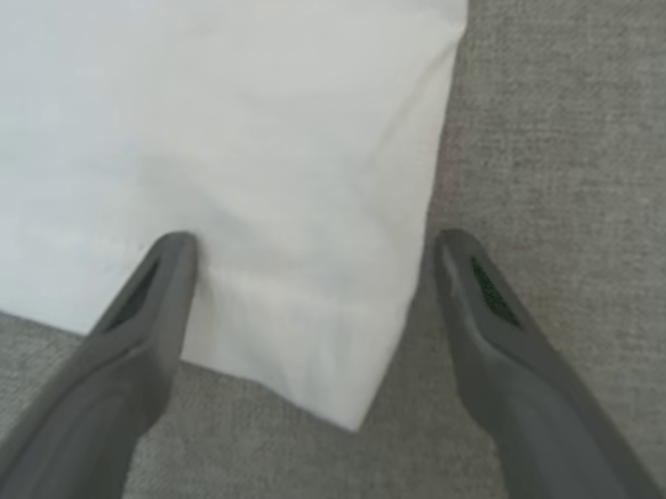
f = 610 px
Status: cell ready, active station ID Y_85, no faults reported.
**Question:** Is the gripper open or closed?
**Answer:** The gripper is open, with its two fingers spread apart.

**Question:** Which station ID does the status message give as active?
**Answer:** Y_85

**Question:** Find the distance between the spot at pixel [331, 438] and the camera. (Unit: centimetres)
**Answer:** 10.1

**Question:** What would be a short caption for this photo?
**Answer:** White cloth corner on grey woven fabric

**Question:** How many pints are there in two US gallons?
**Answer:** There are 16 US pints in two US gallons.

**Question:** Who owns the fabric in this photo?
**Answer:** Can't tell from the photo

**Question:** What's the spatial distance between the spot at pixel [509, 327] and the spot at pixel [417, 419] in centimetres?
**Answer:** 2.6

